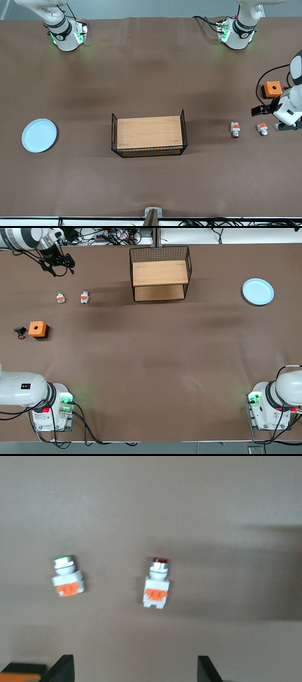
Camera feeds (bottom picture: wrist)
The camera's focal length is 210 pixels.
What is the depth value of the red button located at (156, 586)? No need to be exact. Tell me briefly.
Estimated at 336 millimeters.
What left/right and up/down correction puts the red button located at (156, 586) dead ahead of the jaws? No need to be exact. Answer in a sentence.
It needs 22 millimeters right and 49 millimeters up.
